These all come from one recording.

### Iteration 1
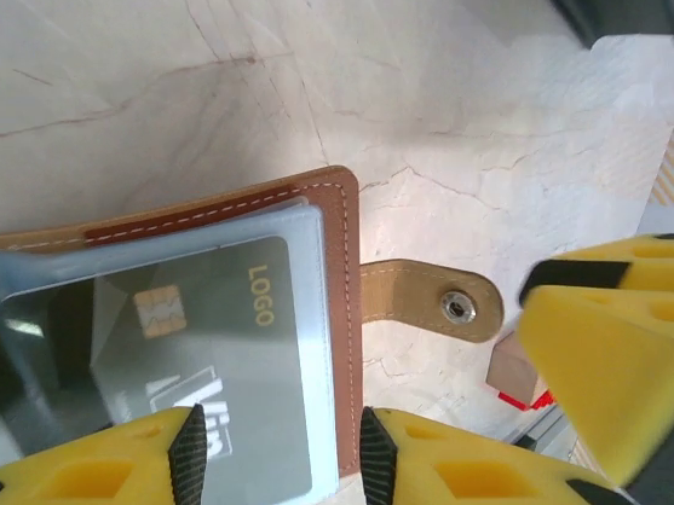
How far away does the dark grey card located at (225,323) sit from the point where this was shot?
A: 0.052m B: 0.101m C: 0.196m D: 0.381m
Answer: B

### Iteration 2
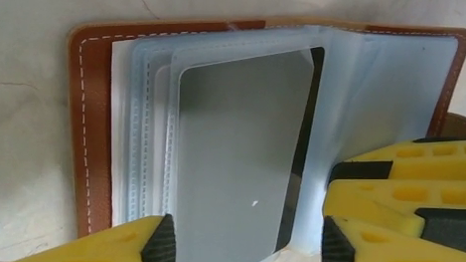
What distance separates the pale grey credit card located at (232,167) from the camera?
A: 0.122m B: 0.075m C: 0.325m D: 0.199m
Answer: A

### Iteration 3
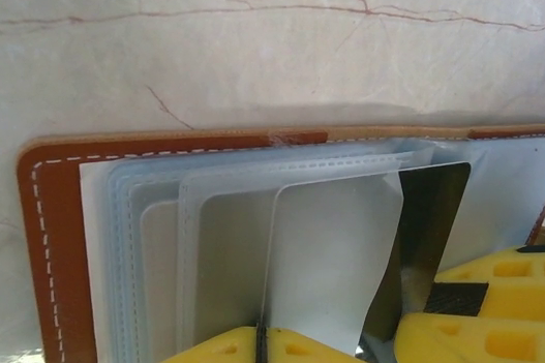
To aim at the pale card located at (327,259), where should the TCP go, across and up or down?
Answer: 0.015m right, 0.018m up

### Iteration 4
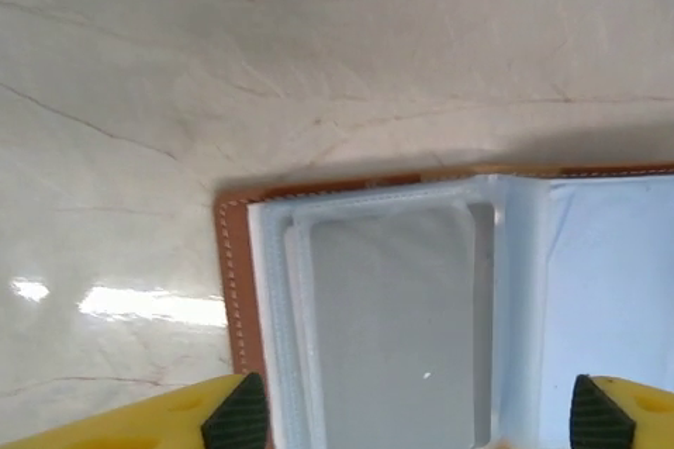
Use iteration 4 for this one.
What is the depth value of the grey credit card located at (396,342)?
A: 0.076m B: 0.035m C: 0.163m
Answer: C
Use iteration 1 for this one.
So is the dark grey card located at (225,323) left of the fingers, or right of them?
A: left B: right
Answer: A
